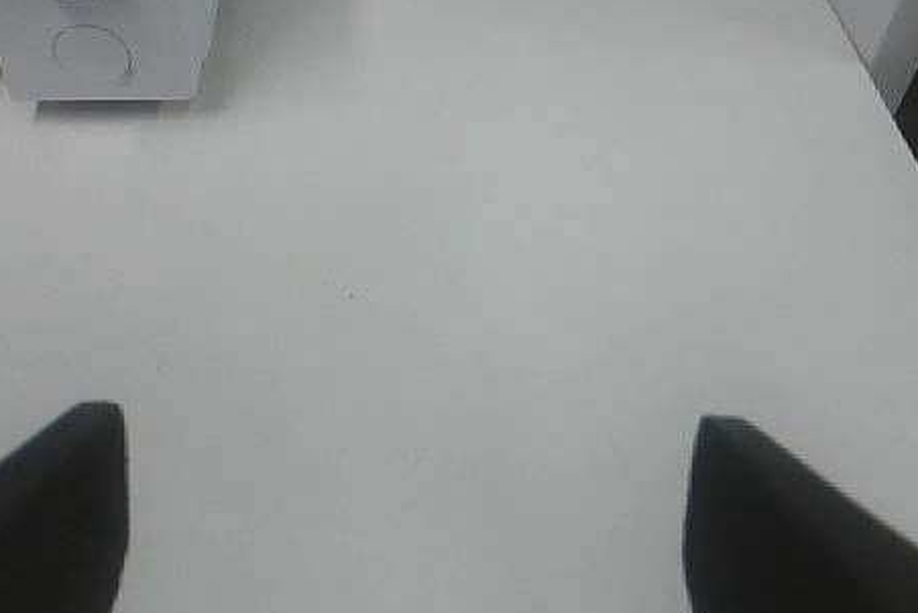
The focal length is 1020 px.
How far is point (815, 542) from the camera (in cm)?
9.2
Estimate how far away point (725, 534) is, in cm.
11.0
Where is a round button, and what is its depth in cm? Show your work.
Pixel: (94, 53)
Edge pixels: (55, 54), (129, 54)
Size in the image = 129 - 55 = 74 px
Physical size ≈ 3.4 cm
Distance from the camera = focal length × physical size / size in the image = 1020 × 3.4 / 74 = 46.9 cm
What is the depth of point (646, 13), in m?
0.581
